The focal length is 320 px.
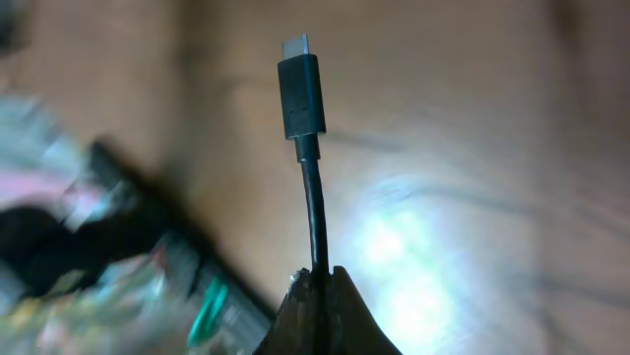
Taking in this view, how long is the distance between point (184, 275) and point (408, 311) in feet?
0.826

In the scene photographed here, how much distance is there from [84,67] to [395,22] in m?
0.503

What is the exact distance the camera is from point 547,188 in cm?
18.1

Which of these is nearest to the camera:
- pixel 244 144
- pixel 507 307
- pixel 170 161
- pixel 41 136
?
pixel 507 307

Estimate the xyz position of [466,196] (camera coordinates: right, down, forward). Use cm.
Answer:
(10.0, 1.3, 20.6)

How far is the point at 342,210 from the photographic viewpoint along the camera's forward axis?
0.259 metres

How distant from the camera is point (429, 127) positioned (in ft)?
0.704

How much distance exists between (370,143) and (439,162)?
0.169 ft

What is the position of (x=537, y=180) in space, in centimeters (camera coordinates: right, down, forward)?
(13.1, 0.3, 18.3)

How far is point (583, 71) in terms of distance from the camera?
168mm

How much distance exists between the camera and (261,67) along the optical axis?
0.294 meters

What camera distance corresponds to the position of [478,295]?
20.7cm

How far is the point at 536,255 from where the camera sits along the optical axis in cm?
18.7

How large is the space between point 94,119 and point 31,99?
280 mm

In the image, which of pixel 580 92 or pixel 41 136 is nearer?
pixel 580 92

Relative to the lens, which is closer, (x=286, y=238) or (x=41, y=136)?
(x=286, y=238)

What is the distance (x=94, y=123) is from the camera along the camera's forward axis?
49.3 cm

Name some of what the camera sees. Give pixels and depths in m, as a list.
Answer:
- charger (314, 206): 0.095 m
